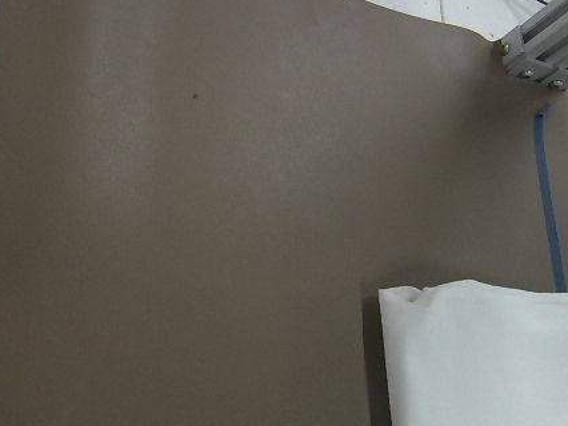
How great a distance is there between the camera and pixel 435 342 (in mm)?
373

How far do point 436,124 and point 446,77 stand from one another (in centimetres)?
4.5

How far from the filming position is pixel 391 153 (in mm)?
423

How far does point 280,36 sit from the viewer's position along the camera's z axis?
417 mm

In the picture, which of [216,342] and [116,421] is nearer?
[116,421]

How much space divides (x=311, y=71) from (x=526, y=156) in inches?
7.34

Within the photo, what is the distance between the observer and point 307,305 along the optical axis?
0.358 meters

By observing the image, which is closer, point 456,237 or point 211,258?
point 211,258

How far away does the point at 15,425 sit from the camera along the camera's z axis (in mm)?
276

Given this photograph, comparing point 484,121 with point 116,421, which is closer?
point 116,421

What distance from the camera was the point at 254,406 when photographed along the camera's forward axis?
32.4cm

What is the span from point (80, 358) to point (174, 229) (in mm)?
83

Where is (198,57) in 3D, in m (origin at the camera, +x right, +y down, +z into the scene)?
(-0.053, -0.096, 0.383)

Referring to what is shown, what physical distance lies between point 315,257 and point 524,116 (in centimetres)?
23.6

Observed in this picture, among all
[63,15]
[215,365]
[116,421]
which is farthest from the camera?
[63,15]

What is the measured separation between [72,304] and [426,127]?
0.889ft

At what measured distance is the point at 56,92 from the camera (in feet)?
1.107

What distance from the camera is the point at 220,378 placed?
0.322 metres

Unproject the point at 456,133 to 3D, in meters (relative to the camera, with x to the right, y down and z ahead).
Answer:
(0.127, -0.058, 0.456)

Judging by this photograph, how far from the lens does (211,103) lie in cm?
37.7

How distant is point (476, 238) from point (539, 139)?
120 mm

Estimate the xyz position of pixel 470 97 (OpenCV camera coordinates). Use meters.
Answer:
(0.142, -0.088, 0.474)

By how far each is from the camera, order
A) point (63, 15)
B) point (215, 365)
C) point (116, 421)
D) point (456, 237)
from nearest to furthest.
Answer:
point (116, 421) → point (215, 365) → point (63, 15) → point (456, 237)
